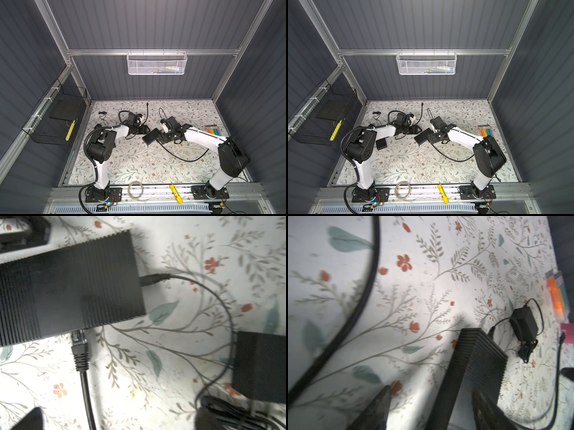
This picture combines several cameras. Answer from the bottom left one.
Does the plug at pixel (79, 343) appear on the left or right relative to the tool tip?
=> Left.
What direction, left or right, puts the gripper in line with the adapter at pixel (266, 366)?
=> Right.
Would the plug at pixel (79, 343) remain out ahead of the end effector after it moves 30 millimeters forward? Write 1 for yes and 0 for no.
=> 1
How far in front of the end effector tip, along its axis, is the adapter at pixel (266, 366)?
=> Approximately 3.5 centimeters.
